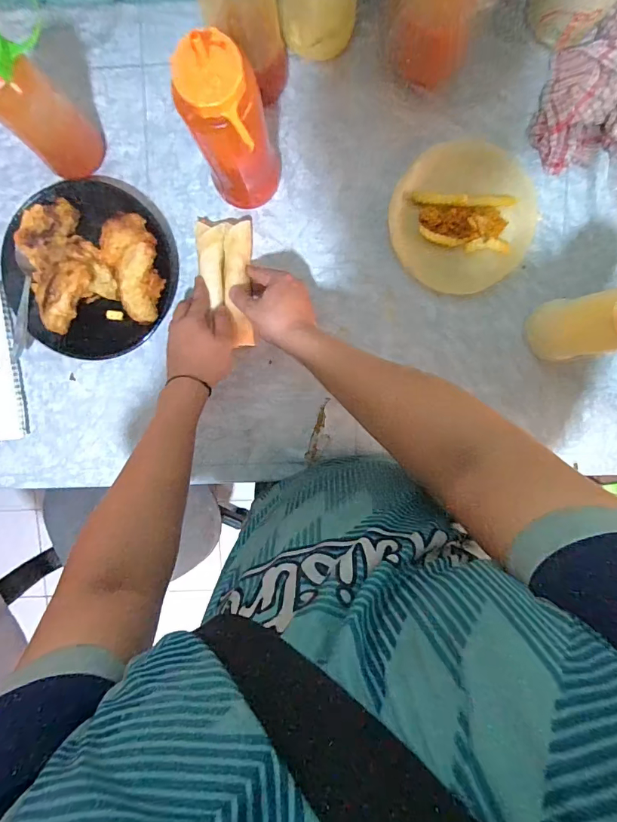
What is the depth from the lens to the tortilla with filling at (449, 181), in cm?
54.1
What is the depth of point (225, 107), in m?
0.413
